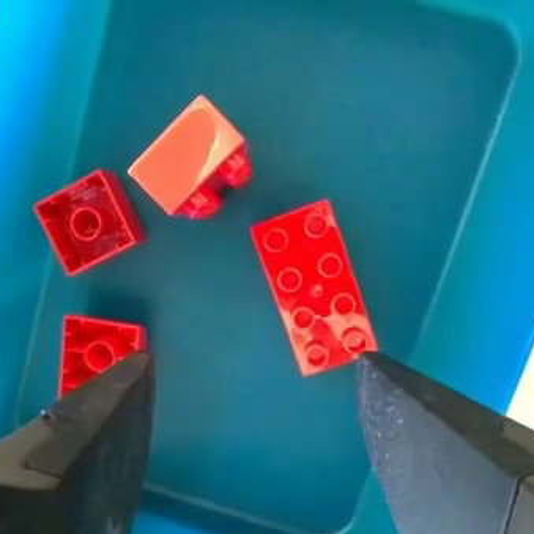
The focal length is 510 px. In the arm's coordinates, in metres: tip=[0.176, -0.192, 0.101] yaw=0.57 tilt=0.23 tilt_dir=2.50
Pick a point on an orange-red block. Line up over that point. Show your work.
Orange-red block: at (194, 163)
Going straight down, the gripper lands at: (264, 297)
Offset right in the picture ≈ -0.021 m
Offset up in the picture ≈ 0.051 m
Picture right, in the arm's axes = (cos(yaw), sin(yaw)) = (cos(0.57), sin(0.57)) = (0.842, 0.540)
Picture up, in the arm's axes = (-sin(yaw), cos(yaw)) = (-0.540, 0.842)
Move = offset right × picture right + offset up × picture up = -0.021 × (0.842, 0.540) + 0.051 × (-0.540, 0.842) = (-0.045, 0.032) m
Target = tip + move = (0.176, -0.192) + (-0.045, 0.032) = (0.131, -0.160) m
Distance to move = √((-0.045)² + 0.032²) = 0.055 m
Lined up before moving (within 0.02 m)? 0.055 ≥ 0.02, so no
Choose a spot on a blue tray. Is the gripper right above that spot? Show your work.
Blue tray: at (429, 112)
Going straight down, the gripper lands at: (264, 297)
Offset right in the picture ≈ 0.066 m
Offset up in the picture ≈ 0.077 m
Picture right, in the arm's axes = (cos(yaw), sin(yaw)) = (cos(0.57), sin(0.57)) = (0.842, 0.540)
Picture up, in the arm's axes = (-sin(yaw), cos(yaw)) = (-0.540, 0.842)
Move = offset right × picture right + offset up × picture up = 0.066 × (0.842, 0.540) + 0.077 × (-0.540, 0.842) = (0.014, 0.100) m
Target = tip + move = (0.176, -0.192) + (0.014, 0.100) = (0.190, -0.092) m
Distance to move = √(0.014² + 0.100²) = 0.101 m
Lined up (within 0.02 m)? 0.101 ≥ 0.02, so no
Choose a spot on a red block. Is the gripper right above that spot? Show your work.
Red block: at (296, 238)
Going straight down, the gripper lands at: (264, 297)
Offset right in the picture ≈ 0.011 m
Offset up in the picture ≈ 0.027 m
Picture right, in the arm's axes = (cos(yaw), sin(yaw)) = (cos(0.57), sin(0.57)) = (0.842, 0.540)
Picture up, in the arm's axes = (-sin(yaw), cos(yaw)) = (-0.540, 0.842)
Move = offset right × picture right + offset up × picture up = 0.011 × (0.842, 0.540) + 0.027 × (-0.540, 0.842) = (-0.005, 0.029) m
Target = tip + move = (0.176, -0.192) + (-0.005, 0.029) = (0.171, -0.163) m
Distance to move = √((-0.005)² + 0.029²) = 0.029 m
Lined up (within 0.02 m)? 0.029 ≥ 0.02, so no
